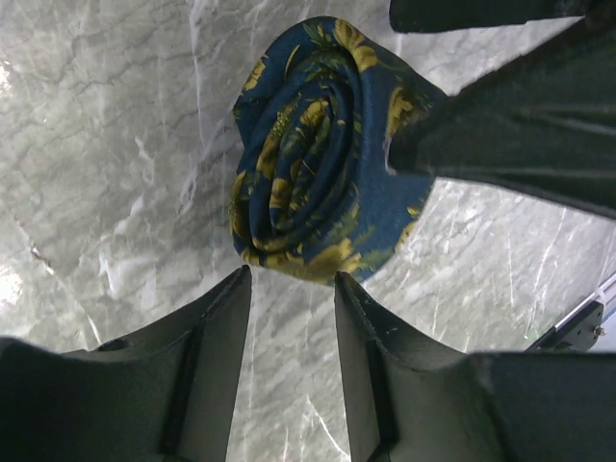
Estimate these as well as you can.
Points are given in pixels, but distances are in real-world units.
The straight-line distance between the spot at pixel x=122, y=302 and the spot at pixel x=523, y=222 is 305 millimeters.
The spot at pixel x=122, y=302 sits 169 millimeters from the camera.
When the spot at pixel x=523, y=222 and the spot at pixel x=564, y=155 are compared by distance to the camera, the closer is the spot at pixel x=564, y=155.
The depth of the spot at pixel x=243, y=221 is 152 millimeters.
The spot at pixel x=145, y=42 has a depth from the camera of 141 millimeters.
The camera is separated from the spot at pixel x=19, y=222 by 140 millimeters.
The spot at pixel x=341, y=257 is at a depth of 134 millimeters.
